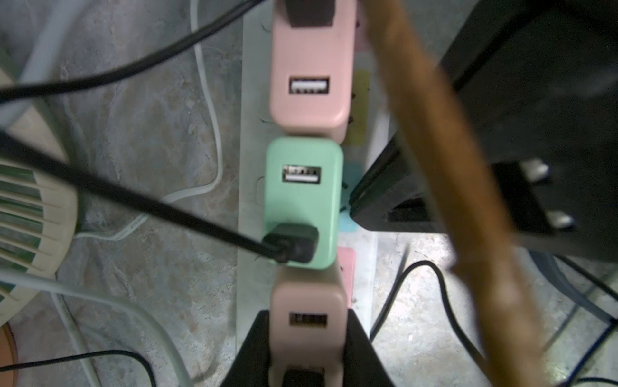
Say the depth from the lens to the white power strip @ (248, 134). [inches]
I'd estimate 4.5 inches.
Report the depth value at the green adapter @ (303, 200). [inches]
About 2.7 inches from the camera.
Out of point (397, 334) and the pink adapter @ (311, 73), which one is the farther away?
Point (397, 334) is the more distant one.
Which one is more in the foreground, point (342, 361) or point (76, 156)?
I'd say point (342, 361).
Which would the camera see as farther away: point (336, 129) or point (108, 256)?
Farther: point (108, 256)
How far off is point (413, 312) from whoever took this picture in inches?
5.7 inches, roughly.
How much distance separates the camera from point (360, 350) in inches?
Depth: 2.5 inches.
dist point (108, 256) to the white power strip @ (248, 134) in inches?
Estimated: 5.9 inches.
